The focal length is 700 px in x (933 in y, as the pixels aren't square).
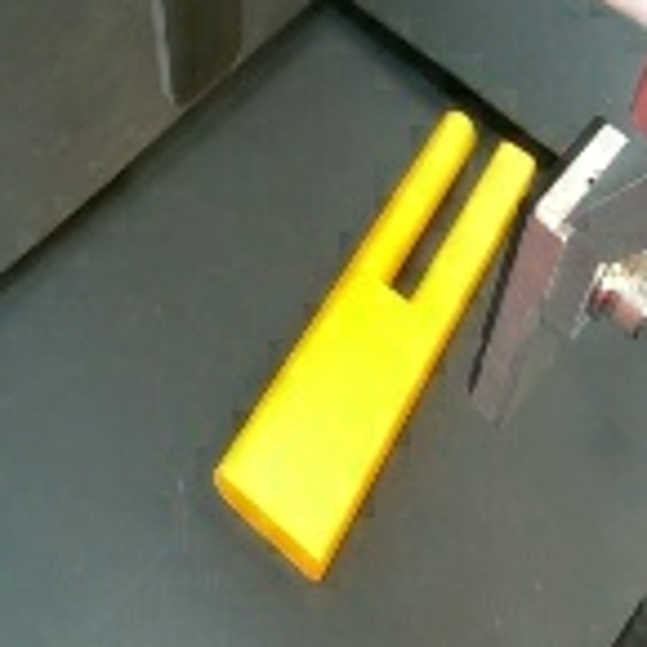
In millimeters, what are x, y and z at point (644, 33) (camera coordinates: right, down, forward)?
(120, -82, 268)

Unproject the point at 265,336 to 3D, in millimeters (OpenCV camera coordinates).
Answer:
(-21, 4, 246)

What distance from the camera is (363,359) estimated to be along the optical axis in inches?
8.93

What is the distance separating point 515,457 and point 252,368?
0.297 ft

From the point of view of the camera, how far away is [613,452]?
9.25 inches

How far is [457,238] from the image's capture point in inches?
9.92

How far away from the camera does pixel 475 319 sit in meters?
0.250

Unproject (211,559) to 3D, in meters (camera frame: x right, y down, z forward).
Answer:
(-0.034, 0.054, 0.209)

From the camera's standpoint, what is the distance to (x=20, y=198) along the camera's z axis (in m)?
0.243

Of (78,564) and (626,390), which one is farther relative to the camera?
(626,390)

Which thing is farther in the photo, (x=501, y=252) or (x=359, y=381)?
(x=501, y=252)

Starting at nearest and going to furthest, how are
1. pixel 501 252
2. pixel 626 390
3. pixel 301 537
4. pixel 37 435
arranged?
pixel 301 537 → pixel 37 435 → pixel 626 390 → pixel 501 252

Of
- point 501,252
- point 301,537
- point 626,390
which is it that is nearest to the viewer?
point 301,537

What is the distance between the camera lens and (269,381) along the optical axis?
23.8cm

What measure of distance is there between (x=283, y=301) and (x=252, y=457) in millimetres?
59

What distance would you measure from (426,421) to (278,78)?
13.8 cm

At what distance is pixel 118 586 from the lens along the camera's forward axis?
20.3 cm

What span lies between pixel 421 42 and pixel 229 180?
97 mm

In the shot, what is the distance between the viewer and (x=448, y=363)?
246mm

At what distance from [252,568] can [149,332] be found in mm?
75

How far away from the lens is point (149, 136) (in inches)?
10.72

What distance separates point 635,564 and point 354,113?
0.556 feet

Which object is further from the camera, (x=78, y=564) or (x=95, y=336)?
(x=95, y=336)
